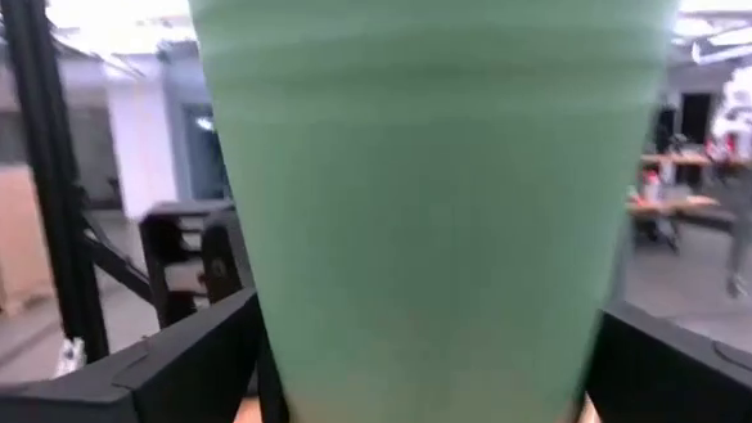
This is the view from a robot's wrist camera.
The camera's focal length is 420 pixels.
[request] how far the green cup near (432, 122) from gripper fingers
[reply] 0.07 metres.
